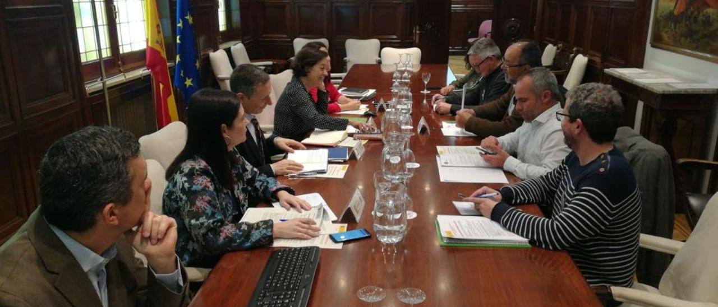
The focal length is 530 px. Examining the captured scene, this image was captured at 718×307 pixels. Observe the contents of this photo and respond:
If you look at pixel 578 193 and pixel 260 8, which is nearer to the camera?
pixel 578 193

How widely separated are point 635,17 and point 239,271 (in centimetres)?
454

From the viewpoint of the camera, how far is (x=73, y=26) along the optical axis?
338cm

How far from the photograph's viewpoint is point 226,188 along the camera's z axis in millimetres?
1871

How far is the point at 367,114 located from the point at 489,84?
3.32 ft

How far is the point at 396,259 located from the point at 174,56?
4040 mm

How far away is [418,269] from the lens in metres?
1.51

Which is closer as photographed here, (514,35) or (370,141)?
(370,141)

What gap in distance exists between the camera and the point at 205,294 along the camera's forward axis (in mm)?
1395

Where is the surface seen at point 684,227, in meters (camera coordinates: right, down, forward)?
(2.24, 0.51, 3.64)

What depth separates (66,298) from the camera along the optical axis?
1087mm

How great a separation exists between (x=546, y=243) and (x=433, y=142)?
1356 mm

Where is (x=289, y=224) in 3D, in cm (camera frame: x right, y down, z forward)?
(-22, 23, 169)

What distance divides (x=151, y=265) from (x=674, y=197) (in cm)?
200

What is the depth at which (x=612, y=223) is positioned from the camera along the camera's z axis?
5.58 feet

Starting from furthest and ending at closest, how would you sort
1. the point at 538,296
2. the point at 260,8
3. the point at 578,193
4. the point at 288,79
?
the point at 260,8, the point at 288,79, the point at 578,193, the point at 538,296

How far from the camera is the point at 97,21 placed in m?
3.74

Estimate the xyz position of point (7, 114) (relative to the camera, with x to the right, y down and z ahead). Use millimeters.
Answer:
(-1900, -210, 2846)

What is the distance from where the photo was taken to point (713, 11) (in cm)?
366

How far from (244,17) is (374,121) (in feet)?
15.2

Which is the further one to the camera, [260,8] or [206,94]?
[260,8]

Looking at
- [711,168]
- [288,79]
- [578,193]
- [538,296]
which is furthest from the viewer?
[288,79]

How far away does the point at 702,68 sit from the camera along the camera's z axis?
3.85 meters
